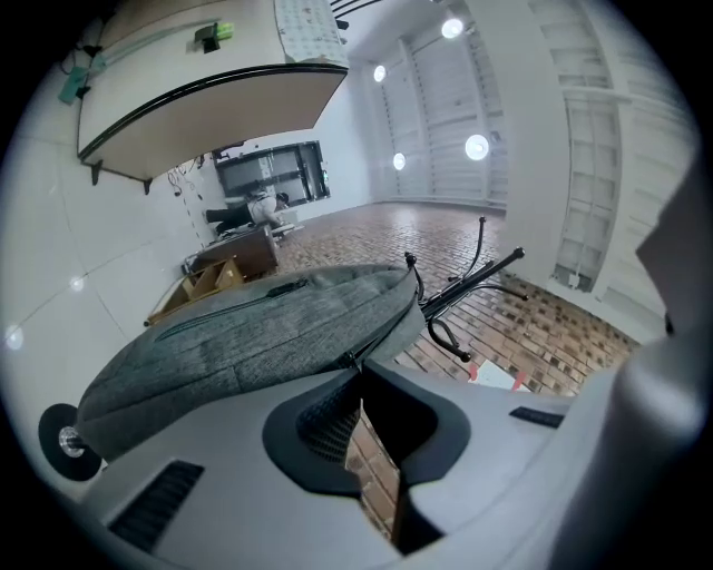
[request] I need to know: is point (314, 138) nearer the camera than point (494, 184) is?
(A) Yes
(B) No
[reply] (B) No
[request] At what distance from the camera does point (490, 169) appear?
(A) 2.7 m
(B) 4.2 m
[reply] (A) 2.7 m
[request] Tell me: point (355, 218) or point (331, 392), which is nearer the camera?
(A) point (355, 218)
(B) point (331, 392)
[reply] (B) point (331, 392)
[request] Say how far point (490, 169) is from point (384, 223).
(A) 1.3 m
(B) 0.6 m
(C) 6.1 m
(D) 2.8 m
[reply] (D) 2.8 m
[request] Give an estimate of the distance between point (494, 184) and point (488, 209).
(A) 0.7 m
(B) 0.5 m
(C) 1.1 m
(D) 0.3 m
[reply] (A) 0.7 m
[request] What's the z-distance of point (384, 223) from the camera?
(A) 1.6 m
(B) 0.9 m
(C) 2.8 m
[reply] (C) 2.8 m
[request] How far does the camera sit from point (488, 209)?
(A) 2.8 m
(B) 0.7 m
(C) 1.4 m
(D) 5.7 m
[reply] (A) 2.8 m
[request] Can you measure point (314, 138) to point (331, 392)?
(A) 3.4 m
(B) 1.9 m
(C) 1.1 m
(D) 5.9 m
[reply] (D) 5.9 m
